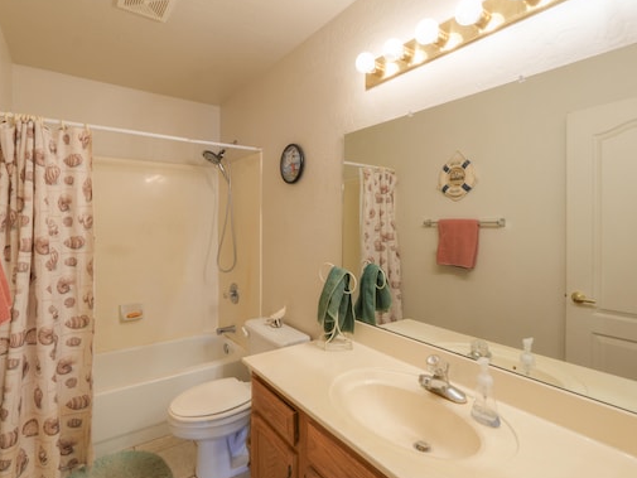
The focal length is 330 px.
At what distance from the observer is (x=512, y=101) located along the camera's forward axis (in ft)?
3.64

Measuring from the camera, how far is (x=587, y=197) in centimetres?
97

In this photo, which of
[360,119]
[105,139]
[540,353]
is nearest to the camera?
[540,353]

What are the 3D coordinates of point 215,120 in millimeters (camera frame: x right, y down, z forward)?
(-927, -1057, 2849)

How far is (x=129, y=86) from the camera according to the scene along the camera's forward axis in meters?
2.38

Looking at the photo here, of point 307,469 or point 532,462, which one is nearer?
point 532,462

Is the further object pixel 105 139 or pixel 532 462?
pixel 105 139

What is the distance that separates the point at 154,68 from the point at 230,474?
252 centimetres

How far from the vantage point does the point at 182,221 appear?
271 cm

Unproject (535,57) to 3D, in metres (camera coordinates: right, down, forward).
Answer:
(0.67, -0.57, 1.07)

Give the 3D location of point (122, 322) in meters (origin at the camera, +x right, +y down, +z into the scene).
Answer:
(-1.49, 0.63, 2.42)

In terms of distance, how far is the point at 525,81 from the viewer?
108 centimetres

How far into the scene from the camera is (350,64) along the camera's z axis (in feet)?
5.30

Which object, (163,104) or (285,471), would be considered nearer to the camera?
(285,471)

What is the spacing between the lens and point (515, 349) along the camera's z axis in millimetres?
1118

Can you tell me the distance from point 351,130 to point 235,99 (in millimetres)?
1414

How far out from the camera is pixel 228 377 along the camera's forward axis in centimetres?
211

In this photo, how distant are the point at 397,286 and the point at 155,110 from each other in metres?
2.34

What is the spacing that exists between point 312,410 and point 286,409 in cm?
16

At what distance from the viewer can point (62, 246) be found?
1.62m

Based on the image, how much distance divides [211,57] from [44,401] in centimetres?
210

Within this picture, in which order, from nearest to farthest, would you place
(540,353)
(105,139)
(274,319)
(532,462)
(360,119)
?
(532,462) → (540,353) → (360,119) → (274,319) → (105,139)

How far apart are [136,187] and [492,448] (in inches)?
103
